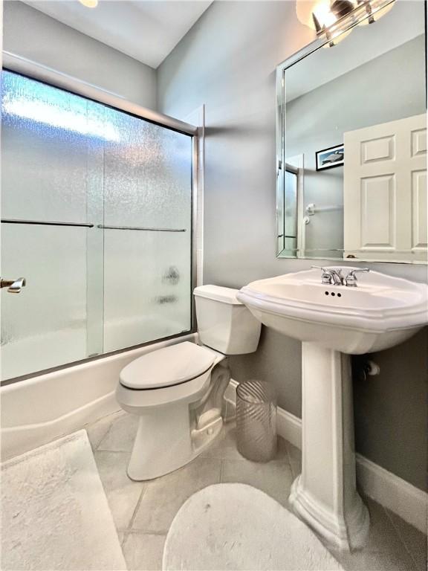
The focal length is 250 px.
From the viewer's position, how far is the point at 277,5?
1.23 m

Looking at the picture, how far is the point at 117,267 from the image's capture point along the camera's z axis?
1.71 metres

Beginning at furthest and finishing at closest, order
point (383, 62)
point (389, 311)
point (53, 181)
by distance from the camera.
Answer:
1. point (53, 181)
2. point (383, 62)
3. point (389, 311)

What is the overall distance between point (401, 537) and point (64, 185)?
2254 mm

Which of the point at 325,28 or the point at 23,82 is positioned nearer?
the point at 325,28

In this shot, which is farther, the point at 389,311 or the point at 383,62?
the point at 383,62

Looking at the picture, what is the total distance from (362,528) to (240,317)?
88 centimetres

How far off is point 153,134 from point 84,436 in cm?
192

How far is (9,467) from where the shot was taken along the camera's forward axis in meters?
1.11

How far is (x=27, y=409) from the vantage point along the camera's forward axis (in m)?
1.22

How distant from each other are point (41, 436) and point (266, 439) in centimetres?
111

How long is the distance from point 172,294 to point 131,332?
391 millimetres

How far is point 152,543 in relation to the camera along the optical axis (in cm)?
82

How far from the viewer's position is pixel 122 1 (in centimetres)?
160

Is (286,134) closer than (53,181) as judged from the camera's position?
Yes

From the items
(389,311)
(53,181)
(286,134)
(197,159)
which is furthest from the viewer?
(197,159)

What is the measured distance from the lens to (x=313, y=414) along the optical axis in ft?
2.88

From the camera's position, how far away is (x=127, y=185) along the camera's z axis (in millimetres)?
1695

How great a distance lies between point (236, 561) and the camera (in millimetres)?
770

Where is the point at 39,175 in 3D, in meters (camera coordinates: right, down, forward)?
(-1.06, -0.67, 1.53)

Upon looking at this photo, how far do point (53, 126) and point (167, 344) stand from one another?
4.95 ft

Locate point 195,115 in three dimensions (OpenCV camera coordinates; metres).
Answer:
(-0.14, -1.23, 1.81)

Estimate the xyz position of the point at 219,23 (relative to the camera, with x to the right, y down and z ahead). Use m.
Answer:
(0.03, -1.64, 1.56)
